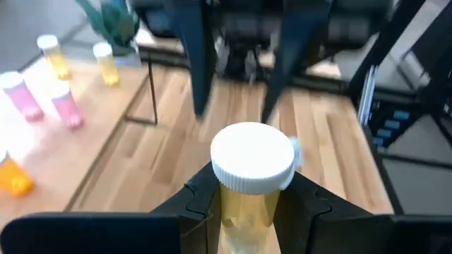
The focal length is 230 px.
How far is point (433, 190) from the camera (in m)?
1.54
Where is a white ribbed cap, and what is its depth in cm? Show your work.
Location: (102, 50)
Endpoints: (93, 49), (111, 49)
Apparent span = 111 - 93 = 18 px
True span ≈ 2.7 cm
Depth = focal length · true span / apparent span = 230 · 2.7 / 18 = 34.5 cm
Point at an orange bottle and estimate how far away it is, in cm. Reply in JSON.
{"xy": [16, 182], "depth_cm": 24.0}
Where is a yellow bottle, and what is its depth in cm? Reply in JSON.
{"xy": [255, 154], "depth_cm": 7.8}
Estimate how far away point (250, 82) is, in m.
0.69
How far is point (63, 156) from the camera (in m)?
0.29
